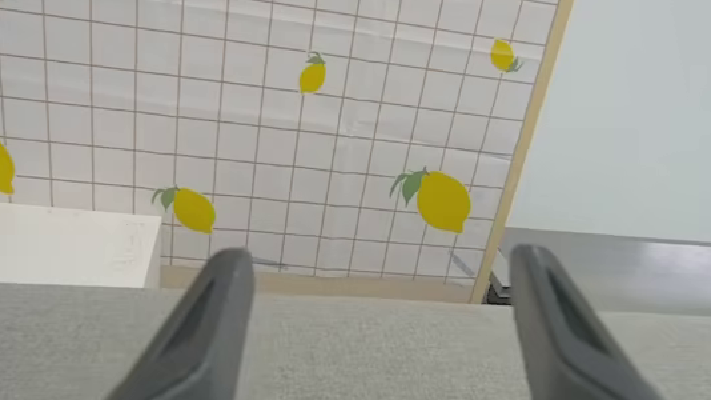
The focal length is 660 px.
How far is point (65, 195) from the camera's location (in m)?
0.803

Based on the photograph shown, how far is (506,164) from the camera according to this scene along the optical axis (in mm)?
866

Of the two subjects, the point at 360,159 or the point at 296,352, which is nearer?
the point at 296,352

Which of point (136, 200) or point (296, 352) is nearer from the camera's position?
point (296, 352)

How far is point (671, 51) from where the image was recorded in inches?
39.77

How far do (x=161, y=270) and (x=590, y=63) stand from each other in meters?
0.693

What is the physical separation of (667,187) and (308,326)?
3.149ft

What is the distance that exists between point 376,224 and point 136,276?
1.046ft

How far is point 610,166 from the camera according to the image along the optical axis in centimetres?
108.3

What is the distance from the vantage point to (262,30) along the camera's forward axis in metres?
0.750

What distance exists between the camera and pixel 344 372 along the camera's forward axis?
310 mm

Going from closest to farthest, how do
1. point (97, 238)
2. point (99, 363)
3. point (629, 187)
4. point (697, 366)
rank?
point (99, 363), point (697, 366), point (97, 238), point (629, 187)

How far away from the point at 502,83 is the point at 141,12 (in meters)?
0.428

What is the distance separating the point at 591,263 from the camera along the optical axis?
1.137 m

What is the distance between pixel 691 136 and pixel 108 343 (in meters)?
1.037

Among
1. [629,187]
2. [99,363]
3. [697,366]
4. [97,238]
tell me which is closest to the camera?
[99,363]

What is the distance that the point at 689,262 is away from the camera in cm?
124.6

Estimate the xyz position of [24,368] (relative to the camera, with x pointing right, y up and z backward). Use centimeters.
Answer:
(-14.4, -7.3, -28.0)

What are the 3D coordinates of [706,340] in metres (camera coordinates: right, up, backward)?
(0.214, -0.086, -0.397)

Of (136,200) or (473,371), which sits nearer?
(473,371)

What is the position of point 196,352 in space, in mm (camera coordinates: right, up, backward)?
(-21, -20, -87)

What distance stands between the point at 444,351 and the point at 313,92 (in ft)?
1.659

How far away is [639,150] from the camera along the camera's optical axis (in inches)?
42.40
